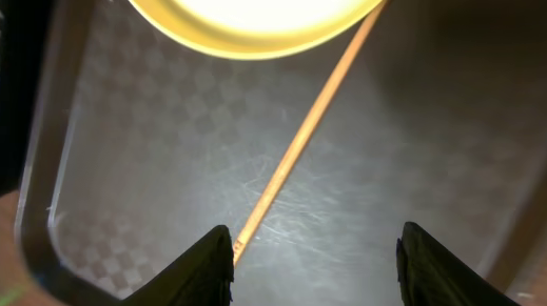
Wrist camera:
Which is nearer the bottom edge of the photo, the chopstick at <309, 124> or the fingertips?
the fingertips
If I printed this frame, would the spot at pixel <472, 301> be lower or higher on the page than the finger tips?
lower
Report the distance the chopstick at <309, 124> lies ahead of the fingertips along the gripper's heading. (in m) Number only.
0.107
